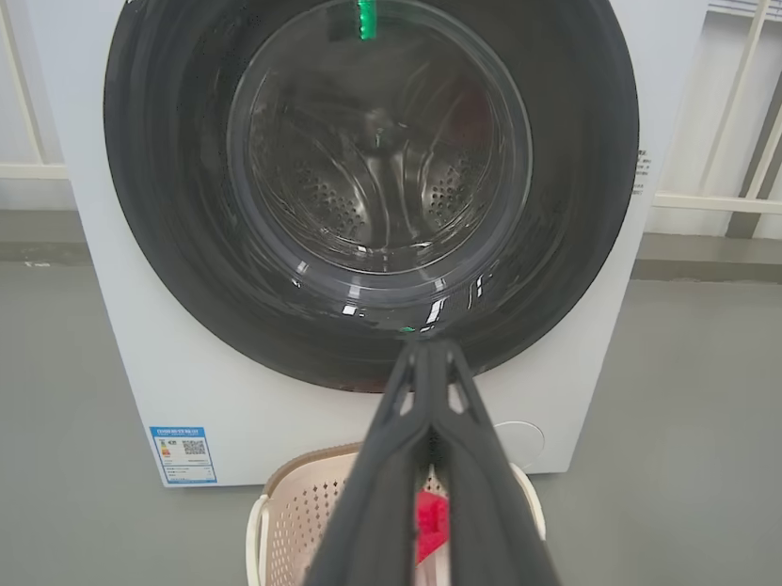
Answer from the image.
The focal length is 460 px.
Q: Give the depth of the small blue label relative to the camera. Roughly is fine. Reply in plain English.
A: 0.57 metres from the camera.
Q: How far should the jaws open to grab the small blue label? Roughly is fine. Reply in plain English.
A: Somewhere near 0.07 metres.
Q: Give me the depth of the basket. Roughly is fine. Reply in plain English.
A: 0.51 metres or so.
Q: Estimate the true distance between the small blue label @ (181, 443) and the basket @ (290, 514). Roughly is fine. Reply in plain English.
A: It's about 0.17 metres.
